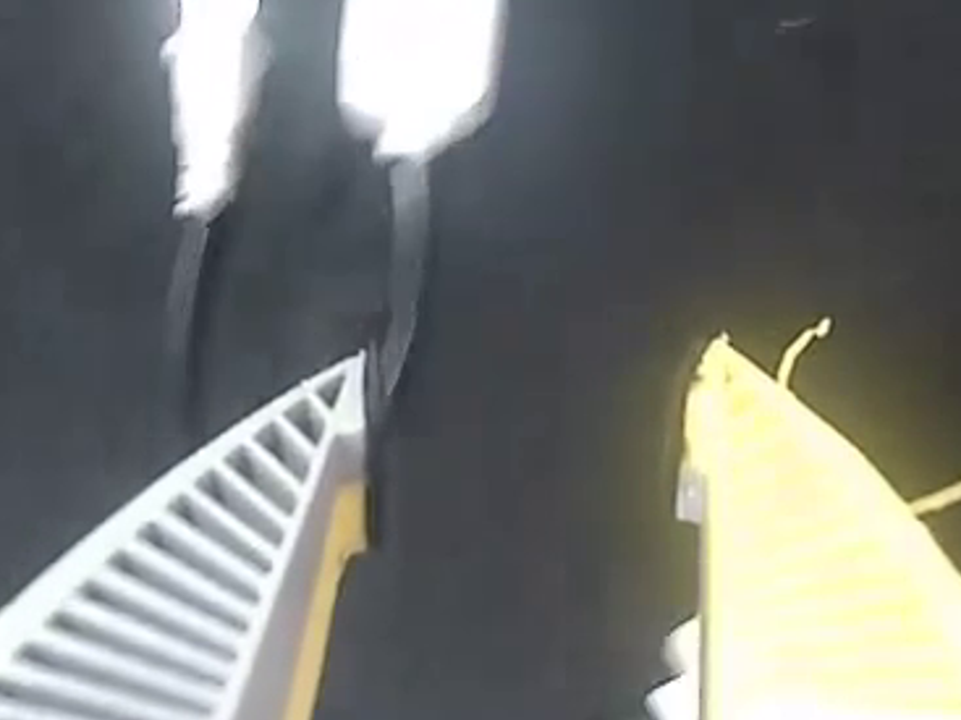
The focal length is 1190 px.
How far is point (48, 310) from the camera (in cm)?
26.3
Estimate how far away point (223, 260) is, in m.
0.268
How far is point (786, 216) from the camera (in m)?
0.272
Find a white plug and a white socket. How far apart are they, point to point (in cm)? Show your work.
White plug: at (213, 77), depth ≈ 28.3 cm
White socket: at (425, 27), depth ≈ 28.8 cm
Difference in the image plane ≈ 5.2 cm
Depth difference = 28.8 - 28.3 = 0.5 cm
Distance = √(difference in the image plane² + depth difference²) = √(5.2² + 0.5²) = 5.2 cm
